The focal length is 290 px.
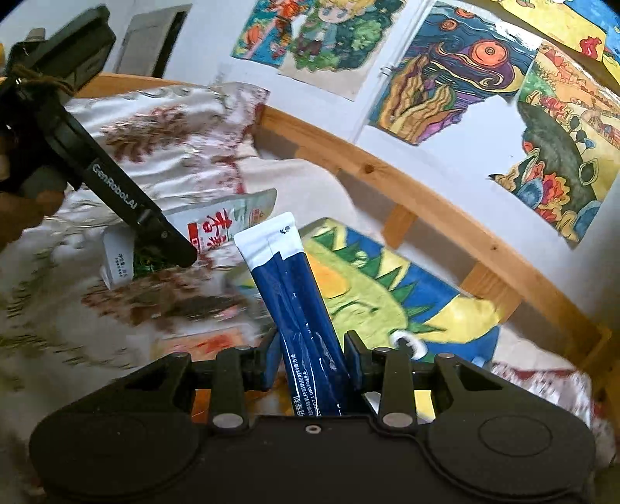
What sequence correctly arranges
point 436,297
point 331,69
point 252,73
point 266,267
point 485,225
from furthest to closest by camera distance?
point 252,73, point 331,69, point 485,225, point 436,297, point 266,267

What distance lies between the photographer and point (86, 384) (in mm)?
172

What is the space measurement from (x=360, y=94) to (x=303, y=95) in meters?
0.158

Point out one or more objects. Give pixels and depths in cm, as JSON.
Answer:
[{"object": "picture-covered wall", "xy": [446, 70], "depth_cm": 45.0}]

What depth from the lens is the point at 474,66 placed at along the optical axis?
41.5 cm

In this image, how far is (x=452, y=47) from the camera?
16.71 inches

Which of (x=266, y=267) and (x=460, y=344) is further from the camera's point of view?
(x=460, y=344)

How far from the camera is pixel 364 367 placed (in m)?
0.098

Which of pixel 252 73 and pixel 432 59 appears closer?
pixel 432 59

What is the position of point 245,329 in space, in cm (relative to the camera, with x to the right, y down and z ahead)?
(-7.5, 6.7, 31.0)

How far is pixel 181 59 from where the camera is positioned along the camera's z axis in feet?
2.857

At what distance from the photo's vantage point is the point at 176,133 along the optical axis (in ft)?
1.539

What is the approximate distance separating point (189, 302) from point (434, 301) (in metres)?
0.364

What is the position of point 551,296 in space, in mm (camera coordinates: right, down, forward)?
(430, 49, 391)

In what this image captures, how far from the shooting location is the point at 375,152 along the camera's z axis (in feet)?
1.929

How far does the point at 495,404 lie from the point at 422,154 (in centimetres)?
57.7

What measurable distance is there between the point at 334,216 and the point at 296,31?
1.836ft

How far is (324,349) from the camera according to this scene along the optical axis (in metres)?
0.131
